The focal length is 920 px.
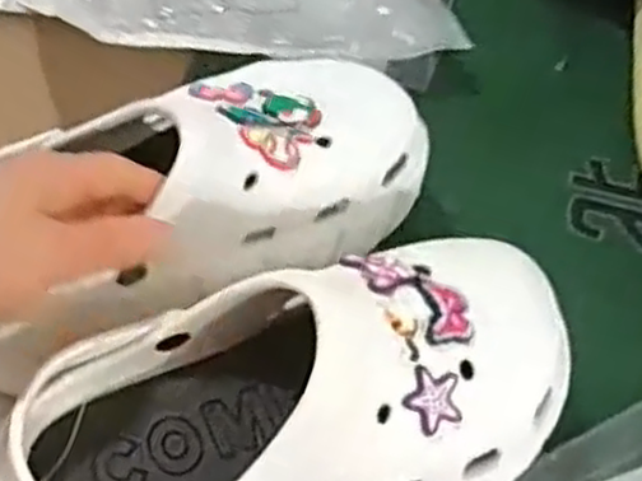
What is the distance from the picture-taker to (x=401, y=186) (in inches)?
18.15

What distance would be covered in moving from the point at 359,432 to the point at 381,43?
0.259 m

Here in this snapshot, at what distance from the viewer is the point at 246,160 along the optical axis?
404 millimetres

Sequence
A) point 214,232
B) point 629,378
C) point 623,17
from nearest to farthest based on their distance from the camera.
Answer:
point 214,232 < point 629,378 < point 623,17

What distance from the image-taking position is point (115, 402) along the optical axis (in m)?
0.367

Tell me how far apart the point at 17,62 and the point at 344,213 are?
255 millimetres

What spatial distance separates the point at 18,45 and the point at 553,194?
13.17 inches

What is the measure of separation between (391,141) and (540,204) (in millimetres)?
130

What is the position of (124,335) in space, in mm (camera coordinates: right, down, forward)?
(-78, 38, 359)

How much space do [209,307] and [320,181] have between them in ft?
0.301

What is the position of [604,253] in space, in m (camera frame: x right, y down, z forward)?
(0.146, 0.007, 0.525)

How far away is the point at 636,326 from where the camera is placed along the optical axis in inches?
19.69

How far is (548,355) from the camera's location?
402mm

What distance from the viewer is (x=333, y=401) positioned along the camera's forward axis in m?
0.335

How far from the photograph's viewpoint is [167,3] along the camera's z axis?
496 mm

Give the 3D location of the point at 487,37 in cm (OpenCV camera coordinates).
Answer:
(9.8, -12.4, 59.7)

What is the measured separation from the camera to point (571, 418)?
0.457m

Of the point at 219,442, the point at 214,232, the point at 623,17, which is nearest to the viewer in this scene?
the point at 219,442

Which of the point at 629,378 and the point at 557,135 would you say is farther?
the point at 557,135

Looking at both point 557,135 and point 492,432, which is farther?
point 557,135

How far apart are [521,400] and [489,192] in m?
0.180

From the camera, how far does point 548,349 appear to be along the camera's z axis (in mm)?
403

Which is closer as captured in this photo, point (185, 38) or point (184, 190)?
point (184, 190)
